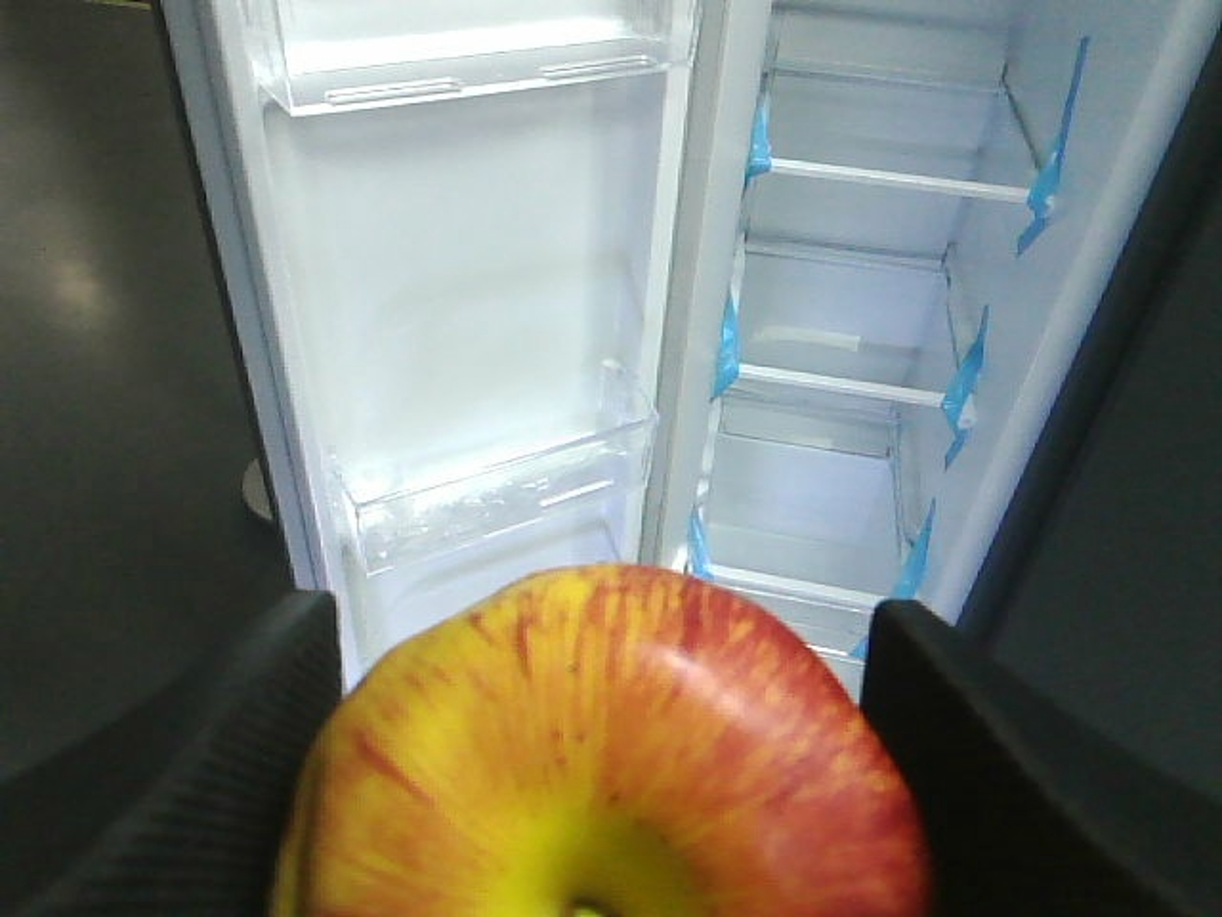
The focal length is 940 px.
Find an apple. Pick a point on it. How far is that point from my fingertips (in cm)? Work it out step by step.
Where the fingertips would meet: pixel (603, 661), depth ≈ 12.0 cm
Apple: pixel (611, 755), depth ≈ 8.9 cm
Ahead = object depth - fingertip depth = 8.9 - 12.0 = -3.1 cm
Right of the fingertips ≈ 0.1 cm
Down from the fingertips ≈ 0.1 cm
Straight-line distance = √(ahead² + right² + down²) = √((-3.1)² + 0.1² + 0.1²) = 3.1 cm
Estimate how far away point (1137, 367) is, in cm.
77.0
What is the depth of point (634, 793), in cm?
8.8
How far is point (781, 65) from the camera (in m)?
1.17
